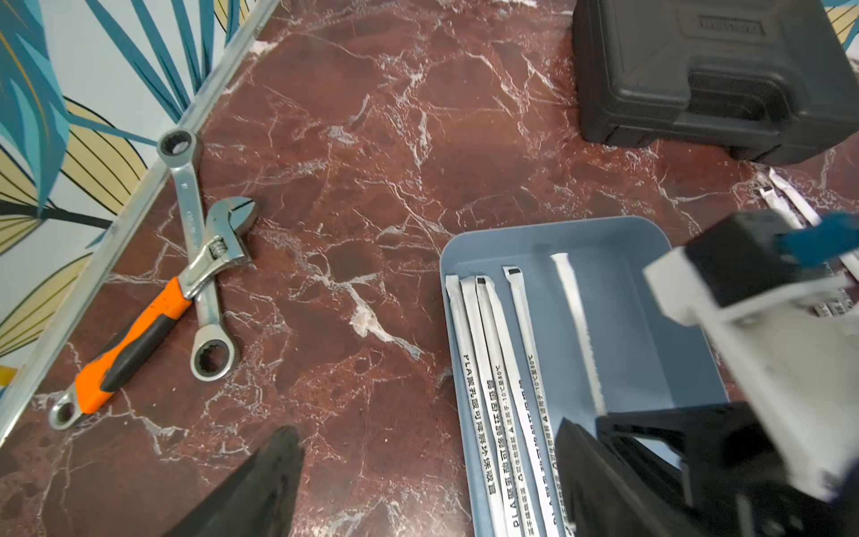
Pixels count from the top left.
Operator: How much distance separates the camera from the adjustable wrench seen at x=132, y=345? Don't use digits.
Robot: two hundred twenty-seven millimetres
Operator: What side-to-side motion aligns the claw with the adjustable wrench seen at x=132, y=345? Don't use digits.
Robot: left by two hundred twenty-three millimetres
